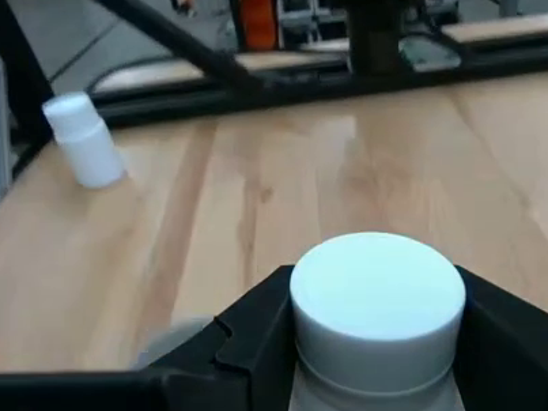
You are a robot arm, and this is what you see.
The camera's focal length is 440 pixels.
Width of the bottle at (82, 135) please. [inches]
It measures about 1.5 in.
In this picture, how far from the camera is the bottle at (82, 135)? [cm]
I'd say 35.2 cm.
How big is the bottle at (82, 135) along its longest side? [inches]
I'd say 3.1 in.
